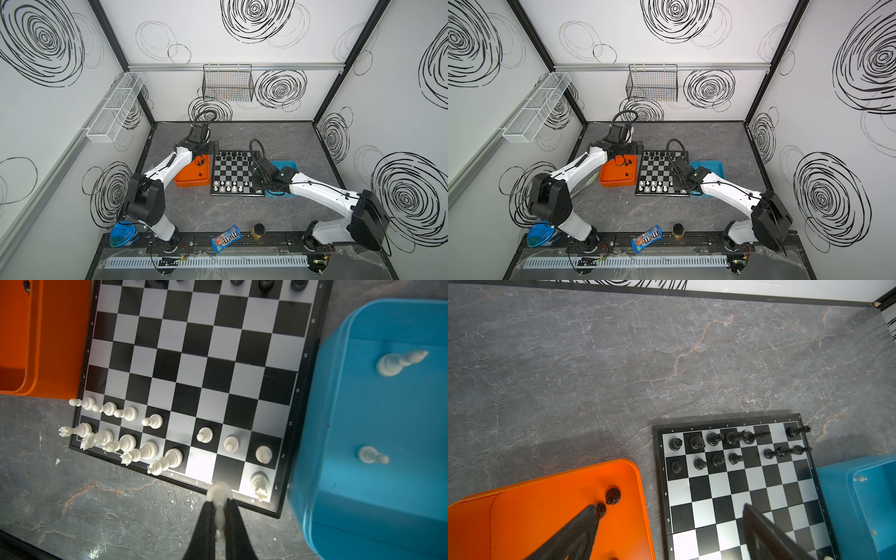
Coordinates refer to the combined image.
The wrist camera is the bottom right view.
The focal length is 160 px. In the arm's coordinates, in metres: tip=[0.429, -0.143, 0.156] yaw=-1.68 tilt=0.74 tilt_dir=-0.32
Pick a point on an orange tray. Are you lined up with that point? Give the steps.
Orange tray: at (545, 512)
Where the gripper would land if lowered straight down: (650, 485)
Offset right in the image ≈ -0.135 m
Offset up in the image ≈ -0.027 m
Image right, in the arm's axes = (cos(yaw), sin(yaw)) = (cos(-1.68), sin(-1.68)) = (-0.109, -0.994)
Image up, in the arm's axes = (-sin(yaw), cos(yaw)) = (0.994, -0.109)
Move = offset right × image right + offset up × image up = -0.135 × (-0.109, -0.994) + (-0.027) × (0.994, -0.109) = (-0.012, 0.137) m
Goal = tip + move = (0.429, -0.143) + (-0.012, 0.137) = (0.417, -0.006) m
Length of the move = √((-0.012)² + 0.137²) = 0.138 m
Lined up (within 0.02 m)? 0.138 ≥ 0.02, so no
